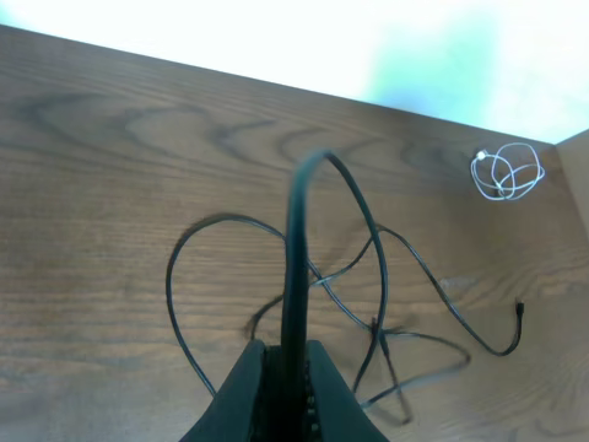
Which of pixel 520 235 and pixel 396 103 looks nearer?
pixel 396 103

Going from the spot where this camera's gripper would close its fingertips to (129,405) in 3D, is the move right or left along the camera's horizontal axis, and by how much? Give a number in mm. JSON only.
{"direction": "left", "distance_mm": 147}

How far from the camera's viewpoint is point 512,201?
2.644ft

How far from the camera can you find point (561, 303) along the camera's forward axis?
77.8 cm

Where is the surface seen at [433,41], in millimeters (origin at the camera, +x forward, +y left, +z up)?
(546, -190, 245)

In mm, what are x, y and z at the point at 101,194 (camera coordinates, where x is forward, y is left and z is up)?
(402, 198, 27)

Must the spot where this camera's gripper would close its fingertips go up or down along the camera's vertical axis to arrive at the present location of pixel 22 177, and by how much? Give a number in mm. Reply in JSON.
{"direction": "up", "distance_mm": 75}

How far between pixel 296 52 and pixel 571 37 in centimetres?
41.3

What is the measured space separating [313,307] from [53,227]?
29.5cm

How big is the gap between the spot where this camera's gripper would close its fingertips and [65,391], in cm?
32.8

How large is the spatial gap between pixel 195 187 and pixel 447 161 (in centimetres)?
48.6

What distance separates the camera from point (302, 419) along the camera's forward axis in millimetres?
76

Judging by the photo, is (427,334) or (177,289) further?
(427,334)

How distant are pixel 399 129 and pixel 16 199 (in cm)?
56.6

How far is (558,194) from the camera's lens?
0.924 metres

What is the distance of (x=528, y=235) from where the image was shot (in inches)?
31.35

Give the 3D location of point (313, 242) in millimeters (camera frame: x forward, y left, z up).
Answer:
(520, -24, -28)

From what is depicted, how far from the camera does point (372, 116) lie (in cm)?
66.6

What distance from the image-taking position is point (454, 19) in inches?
20.12

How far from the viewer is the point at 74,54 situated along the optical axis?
434 millimetres

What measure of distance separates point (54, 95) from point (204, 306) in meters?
0.272

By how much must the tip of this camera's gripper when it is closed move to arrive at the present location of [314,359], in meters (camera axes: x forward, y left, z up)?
(-0.014, -0.007, 0.006)

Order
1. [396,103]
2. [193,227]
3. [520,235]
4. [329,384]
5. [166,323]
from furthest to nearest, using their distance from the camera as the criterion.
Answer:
[520,235]
[396,103]
[193,227]
[166,323]
[329,384]

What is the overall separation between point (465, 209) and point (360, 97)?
276 millimetres

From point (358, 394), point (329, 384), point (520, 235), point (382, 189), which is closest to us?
point (329, 384)

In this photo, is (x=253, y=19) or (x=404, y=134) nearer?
(x=253, y=19)

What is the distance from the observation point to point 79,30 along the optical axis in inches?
16.90
